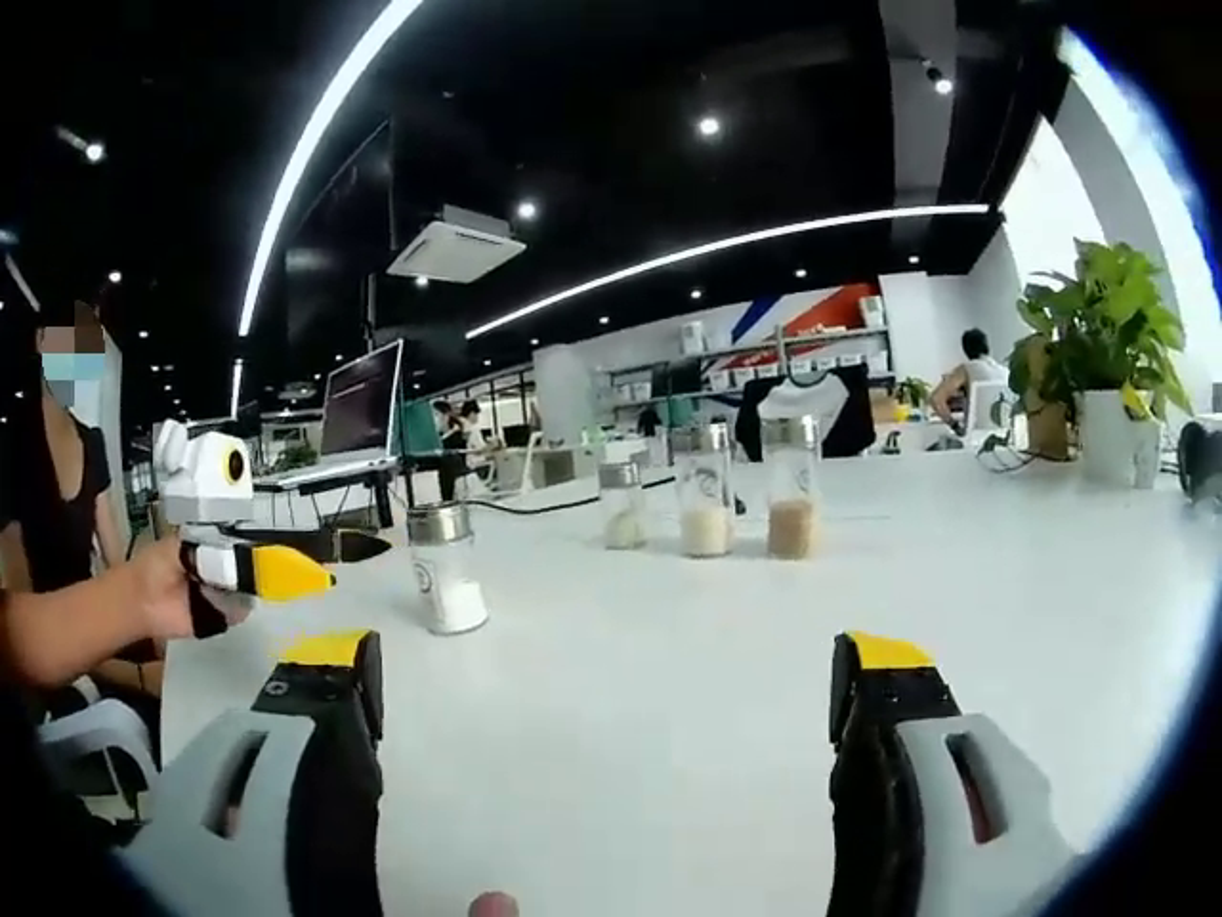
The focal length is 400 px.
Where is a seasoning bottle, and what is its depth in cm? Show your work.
Pixel: (701, 447)
Endpoints: (678, 493), (730, 488)
Apparent size = sqrt((730 - 678)^2 + (493 - 488)^2) = 52 px
True size ≈ 4.7 cm
Depth = focal length * true size / apparent size = 400 * 4.7 / 52 = 36.2 cm
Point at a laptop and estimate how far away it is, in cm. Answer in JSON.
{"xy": [363, 390], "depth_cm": 75.9}
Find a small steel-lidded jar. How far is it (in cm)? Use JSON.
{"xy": [440, 530], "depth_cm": 23.8}
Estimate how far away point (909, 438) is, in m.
2.091
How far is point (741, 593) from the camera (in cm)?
26.8
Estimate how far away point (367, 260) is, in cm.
59.6
